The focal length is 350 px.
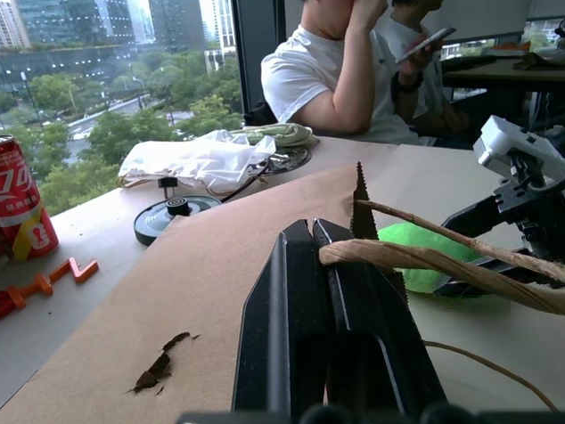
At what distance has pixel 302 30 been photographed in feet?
2.720

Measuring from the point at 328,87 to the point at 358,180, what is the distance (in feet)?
2.434

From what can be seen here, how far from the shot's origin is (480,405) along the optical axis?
7.96 inches

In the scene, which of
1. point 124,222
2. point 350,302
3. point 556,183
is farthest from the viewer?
point 124,222

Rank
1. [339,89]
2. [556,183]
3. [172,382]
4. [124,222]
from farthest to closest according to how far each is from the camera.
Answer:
[339,89] → [124,222] → [556,183] → [172,382]

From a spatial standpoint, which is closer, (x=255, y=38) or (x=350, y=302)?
(x=350, y=302)

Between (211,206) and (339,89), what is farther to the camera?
(339,89)

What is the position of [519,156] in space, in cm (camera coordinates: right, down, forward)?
(15.8, -3.7, 23.4)

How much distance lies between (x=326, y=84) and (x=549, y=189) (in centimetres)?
67.6

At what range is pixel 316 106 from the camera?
820mm

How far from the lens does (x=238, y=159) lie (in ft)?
1.877

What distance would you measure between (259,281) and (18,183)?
45.5 cm

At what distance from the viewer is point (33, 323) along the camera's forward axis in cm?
32.7

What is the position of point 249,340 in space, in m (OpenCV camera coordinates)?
(-0.006, 0.022, 0.060)

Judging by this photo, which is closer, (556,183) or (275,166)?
(556,183)

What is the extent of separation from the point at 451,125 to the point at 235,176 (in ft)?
2.574

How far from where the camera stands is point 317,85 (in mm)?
815

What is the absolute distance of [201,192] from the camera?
0.548 meters

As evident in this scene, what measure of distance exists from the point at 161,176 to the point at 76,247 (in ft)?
0.559

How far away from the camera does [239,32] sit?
37.68 inches

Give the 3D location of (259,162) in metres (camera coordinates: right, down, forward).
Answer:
(-0.037, -0.080, 0.576)

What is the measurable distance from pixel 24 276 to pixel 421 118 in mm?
971

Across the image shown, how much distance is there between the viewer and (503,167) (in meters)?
0.244
